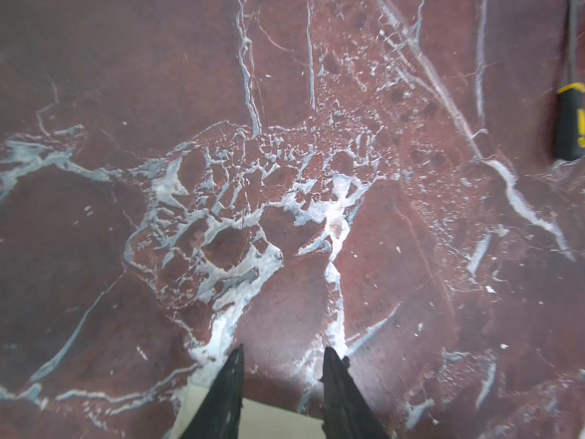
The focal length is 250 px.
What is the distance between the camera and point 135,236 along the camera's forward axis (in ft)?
0.41

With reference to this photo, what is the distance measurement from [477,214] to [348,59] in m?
0.14

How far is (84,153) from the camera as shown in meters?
0.12

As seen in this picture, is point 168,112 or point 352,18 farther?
point 352,18

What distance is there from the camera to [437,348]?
173 mm

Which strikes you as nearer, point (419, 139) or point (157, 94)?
point (157, 94)

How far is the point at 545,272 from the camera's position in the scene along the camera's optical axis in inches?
8.12

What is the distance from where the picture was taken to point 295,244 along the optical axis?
0.15 metres

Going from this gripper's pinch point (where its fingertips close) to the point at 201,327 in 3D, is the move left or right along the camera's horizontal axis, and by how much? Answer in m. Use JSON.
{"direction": "left", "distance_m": 0.046}

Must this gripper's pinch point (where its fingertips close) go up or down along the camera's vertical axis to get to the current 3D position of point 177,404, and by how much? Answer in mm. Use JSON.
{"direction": "down", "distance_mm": 40}

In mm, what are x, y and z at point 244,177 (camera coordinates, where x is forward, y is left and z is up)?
(144, 29, 23)

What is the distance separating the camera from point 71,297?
11.7 centimetres

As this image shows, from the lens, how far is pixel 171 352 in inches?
5.01

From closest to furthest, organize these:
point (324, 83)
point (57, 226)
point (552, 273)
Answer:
point (57, 226), point (324, 83), point (552, 273)

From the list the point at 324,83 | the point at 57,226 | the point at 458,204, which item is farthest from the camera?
the point at 458,204

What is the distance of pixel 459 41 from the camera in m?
0.20

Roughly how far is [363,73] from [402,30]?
1.90 inches

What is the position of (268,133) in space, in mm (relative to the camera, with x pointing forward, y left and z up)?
(150, 15, 49)

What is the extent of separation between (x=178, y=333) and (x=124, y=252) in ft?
0.16

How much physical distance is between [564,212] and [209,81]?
0.29 meters

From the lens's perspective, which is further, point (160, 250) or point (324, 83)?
point (324, 83)

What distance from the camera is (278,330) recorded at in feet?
0.47

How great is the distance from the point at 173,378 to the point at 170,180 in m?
0.10

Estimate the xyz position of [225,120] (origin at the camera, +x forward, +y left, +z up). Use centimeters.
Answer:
(14.3, 4.0, 5.5)

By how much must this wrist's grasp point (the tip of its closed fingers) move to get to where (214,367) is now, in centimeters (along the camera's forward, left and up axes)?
(3.7, 3.9, -2.5)

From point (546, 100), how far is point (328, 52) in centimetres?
20.1

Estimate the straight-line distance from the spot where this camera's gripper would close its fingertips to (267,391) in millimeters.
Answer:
62
